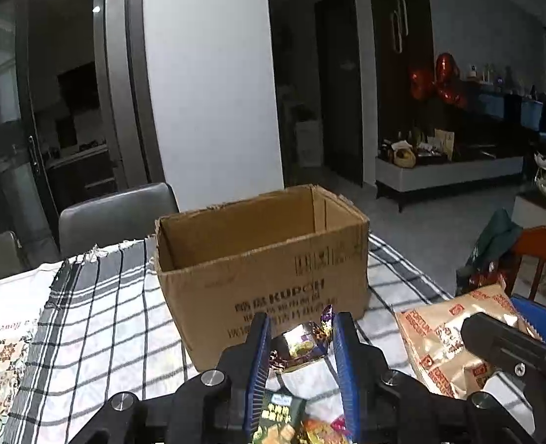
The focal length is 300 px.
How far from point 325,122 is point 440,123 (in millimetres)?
1433

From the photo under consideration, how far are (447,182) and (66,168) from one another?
12.870 ft

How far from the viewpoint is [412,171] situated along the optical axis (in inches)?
86.88

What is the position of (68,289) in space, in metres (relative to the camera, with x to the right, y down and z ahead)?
(-0.449, 0.134, 0.538)

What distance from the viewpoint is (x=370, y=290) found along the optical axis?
1.438 ft

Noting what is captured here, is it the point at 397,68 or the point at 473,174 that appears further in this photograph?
the point at 473,174

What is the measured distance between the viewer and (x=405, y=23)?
2.02 m

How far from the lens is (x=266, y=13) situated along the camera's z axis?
1.22 meters

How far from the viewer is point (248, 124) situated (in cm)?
143.6

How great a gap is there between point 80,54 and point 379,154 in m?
3.43

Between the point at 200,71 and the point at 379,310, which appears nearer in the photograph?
the point at 379,310

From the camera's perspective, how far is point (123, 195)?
75.3cm

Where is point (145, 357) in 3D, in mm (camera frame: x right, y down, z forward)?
(-182, 182, 364)

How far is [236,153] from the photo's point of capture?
1.47 metres

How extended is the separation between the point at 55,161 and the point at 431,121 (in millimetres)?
4055

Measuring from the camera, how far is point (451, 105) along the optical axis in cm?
219.5

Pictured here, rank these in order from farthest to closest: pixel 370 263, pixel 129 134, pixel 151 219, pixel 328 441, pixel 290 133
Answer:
pixel 290 133, pixel 129 134, pixel 151 219, pixel 370 263, pixel 328 441

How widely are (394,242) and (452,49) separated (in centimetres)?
210.7

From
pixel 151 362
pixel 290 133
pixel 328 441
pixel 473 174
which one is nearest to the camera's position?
pixel 328 441

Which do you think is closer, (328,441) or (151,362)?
(328,441)

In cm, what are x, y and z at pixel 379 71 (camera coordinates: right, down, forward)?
(86.4, -129.0, 222.5)

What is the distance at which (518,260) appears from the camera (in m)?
0.45

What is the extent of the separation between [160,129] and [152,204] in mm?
720
